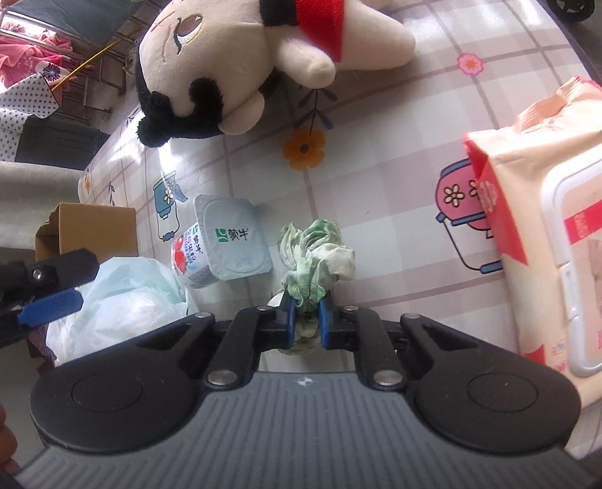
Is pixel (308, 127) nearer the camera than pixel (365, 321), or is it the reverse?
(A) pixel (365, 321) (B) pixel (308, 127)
A
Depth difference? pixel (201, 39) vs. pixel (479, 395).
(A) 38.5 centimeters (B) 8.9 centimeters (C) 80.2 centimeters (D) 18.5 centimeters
B
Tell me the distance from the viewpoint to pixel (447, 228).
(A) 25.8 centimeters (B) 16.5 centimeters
B
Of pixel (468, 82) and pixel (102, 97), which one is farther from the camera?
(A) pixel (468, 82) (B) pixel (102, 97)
B
